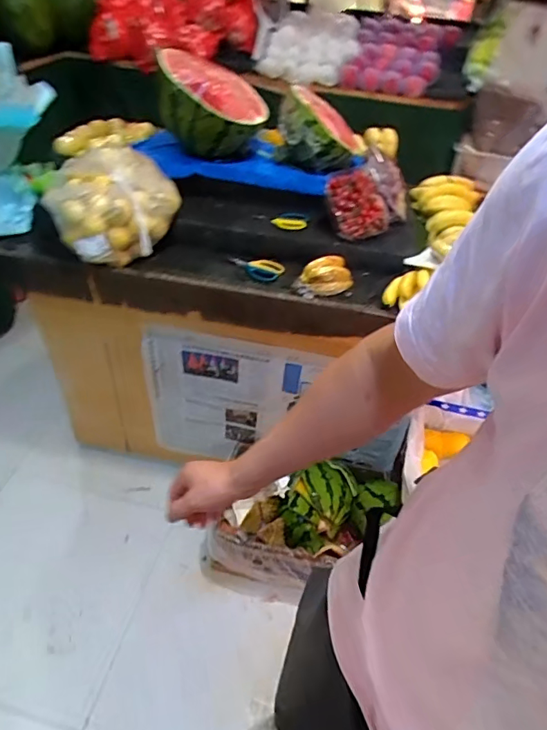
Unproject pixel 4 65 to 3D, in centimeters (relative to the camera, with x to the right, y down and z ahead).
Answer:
(-63.1, -70.0, 110.4)

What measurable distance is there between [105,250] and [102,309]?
291 millimetres

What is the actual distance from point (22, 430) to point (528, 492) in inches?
87.13

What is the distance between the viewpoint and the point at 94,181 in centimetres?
107.1

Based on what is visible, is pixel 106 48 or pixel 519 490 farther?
pixel 106 48

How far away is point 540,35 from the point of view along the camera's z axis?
6.777 feet

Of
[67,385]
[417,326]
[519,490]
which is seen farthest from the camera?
[67,385]

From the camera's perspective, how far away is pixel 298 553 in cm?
125.2

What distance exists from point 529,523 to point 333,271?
85.5 centimetres

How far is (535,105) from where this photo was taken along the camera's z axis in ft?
6.948

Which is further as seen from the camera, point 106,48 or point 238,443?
point 106,48

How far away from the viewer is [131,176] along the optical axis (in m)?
1.075

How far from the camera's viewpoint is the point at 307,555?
1248 millimetres

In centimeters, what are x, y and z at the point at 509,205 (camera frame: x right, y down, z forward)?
(12.1, -8.2, 24.0)

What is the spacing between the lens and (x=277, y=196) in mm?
1172

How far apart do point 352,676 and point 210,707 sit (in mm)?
944

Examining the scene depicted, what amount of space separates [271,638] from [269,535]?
302 mm

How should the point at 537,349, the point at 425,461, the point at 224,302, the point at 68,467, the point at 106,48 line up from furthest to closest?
1. the point at 106,48
2. the point at 68,467
3. the point at 425,461
4. the point at 224,302
5. the point at 537,349

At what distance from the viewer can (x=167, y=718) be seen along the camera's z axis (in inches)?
46.50

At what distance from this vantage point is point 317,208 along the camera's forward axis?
1.128 metres

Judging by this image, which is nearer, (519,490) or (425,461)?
(519,490)

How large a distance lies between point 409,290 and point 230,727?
114.2 centimetres

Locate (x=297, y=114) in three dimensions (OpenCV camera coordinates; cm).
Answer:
(5.7, -59.5, 111.9)
